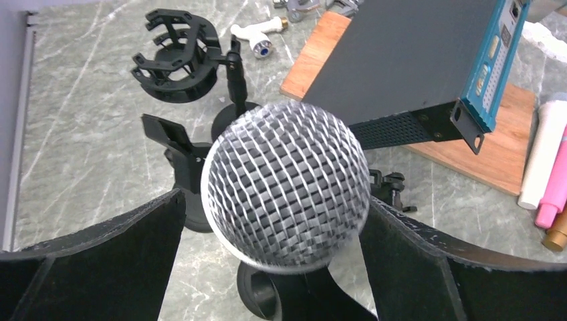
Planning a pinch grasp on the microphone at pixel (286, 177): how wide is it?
My estimate is 6.4 centimetres.
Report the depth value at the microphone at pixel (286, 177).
10.1 centimetres from the camera.
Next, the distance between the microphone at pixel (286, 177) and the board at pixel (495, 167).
52.6 centimetres
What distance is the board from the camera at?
Estimated at 48.5 centimetres.
